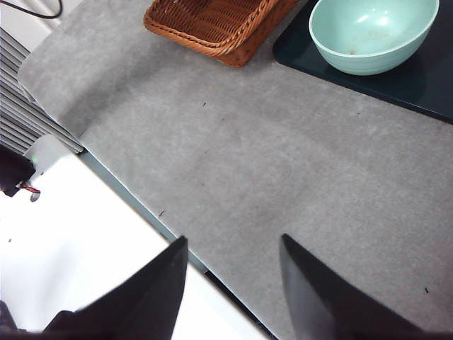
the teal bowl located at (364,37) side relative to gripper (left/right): right
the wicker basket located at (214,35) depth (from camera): 477 mm
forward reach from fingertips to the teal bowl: 303 mm
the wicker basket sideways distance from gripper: 26 mm left
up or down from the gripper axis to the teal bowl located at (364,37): up
